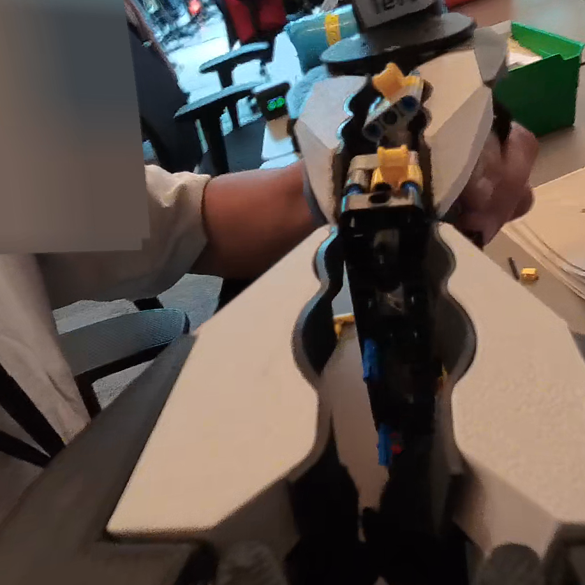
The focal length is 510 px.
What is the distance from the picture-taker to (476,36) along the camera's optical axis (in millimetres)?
214

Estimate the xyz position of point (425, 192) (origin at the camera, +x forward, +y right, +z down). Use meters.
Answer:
(0.145, 0.040, -0.030)

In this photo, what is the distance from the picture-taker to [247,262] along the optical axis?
1.626 ft

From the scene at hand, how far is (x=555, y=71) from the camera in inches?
22.47

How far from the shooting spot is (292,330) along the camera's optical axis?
9.7 cm

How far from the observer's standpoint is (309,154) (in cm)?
17.9

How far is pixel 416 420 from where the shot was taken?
157 millimetres

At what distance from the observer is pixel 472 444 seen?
2.76 inches

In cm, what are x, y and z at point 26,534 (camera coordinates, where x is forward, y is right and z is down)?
(7.1, -3.1, 2.9)

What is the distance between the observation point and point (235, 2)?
307.8 cm

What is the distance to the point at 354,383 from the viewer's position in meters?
0.417
